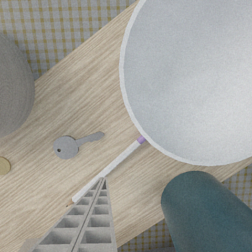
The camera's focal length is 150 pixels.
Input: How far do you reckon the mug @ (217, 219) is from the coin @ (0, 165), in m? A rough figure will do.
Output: 0.21 metres.
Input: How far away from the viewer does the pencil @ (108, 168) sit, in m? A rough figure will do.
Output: 0.16 metres.
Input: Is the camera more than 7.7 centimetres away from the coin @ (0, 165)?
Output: Yes.
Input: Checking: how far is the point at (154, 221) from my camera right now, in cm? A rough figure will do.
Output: 18 centimetres.
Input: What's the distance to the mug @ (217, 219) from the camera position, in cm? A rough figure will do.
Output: 11 centimetres.
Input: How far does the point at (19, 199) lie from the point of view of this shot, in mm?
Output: 173 millimetres.
